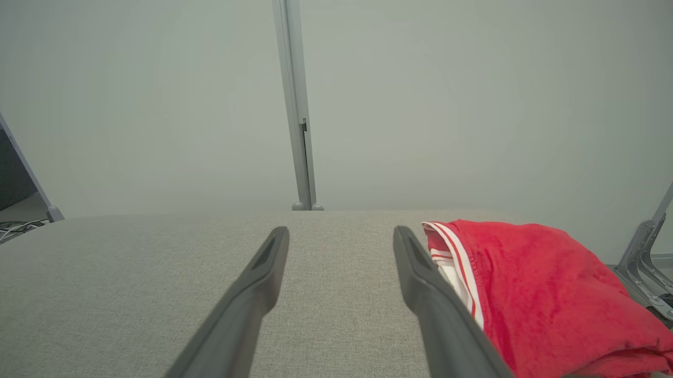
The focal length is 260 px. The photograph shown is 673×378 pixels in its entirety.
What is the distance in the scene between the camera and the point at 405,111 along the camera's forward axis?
67.9cm

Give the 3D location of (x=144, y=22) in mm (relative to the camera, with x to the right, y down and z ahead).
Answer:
(-496, -487, 652)

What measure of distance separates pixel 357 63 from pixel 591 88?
582 millimetres

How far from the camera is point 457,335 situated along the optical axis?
61 mm

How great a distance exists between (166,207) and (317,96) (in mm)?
650

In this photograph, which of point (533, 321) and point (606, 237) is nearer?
point (533, 321)

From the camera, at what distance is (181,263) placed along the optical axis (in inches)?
14.50

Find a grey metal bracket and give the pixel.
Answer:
(645, 258)

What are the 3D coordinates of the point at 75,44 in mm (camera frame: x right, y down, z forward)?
(-728, -461, 684)

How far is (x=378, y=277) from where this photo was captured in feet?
1.073

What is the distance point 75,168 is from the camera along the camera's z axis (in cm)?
86.3

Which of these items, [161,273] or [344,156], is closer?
[161,273]

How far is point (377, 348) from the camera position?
244 mm

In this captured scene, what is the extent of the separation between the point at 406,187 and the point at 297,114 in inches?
14.99

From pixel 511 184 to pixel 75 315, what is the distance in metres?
0.949

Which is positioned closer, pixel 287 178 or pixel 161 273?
pixel 161 273

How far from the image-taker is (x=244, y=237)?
42.7cm

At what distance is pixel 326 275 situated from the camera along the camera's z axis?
0.333 metres
